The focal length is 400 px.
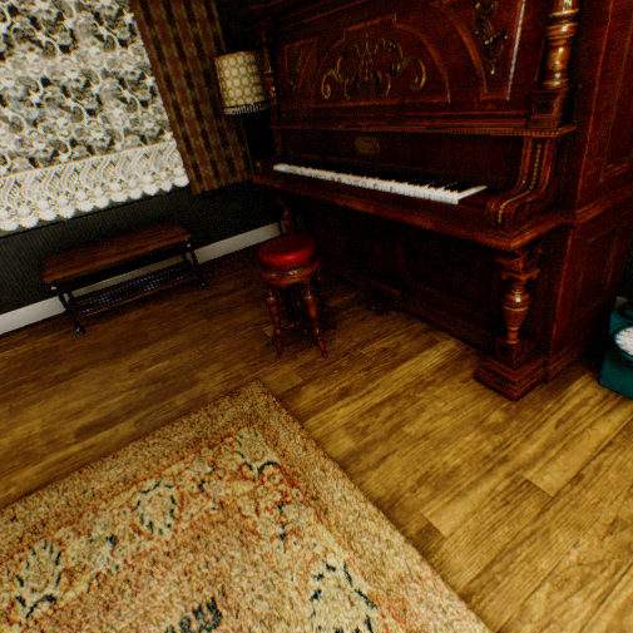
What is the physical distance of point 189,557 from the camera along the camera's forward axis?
63.5 inches

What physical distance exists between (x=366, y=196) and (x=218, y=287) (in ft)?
6.79

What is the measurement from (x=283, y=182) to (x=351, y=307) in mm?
1089

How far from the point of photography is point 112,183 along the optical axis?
13.9ft

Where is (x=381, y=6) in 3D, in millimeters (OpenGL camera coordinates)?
(349, 1625, -2151)

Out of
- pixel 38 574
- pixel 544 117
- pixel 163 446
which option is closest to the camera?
pixel 544 117

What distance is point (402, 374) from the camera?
7.84ft

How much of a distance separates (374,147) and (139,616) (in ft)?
8.38

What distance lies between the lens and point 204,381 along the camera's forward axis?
2677 mm

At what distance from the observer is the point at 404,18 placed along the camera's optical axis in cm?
204

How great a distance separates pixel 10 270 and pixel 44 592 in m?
3.06

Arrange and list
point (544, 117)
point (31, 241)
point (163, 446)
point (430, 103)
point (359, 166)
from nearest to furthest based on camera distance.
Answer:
point (544, 117) → point (430, 103) → point (163, 446) → point (359, 166) → point (31, 241)

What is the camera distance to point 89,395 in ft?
9.09

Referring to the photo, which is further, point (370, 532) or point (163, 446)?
point (163, 446)

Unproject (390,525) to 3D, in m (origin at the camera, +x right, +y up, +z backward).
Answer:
(0.30, -0.84, -1.56)

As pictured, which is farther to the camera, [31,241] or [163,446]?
[31,241]

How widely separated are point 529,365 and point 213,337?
7.25 feet

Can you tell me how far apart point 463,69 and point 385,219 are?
1.11 meters

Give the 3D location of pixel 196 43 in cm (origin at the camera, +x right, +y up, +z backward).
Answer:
(-107, 245, -377)

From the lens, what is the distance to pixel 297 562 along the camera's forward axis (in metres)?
1.52

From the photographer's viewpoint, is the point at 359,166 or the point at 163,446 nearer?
the point at 163,446

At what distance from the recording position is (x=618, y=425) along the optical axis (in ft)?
5.90

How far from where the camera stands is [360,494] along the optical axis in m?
1.72
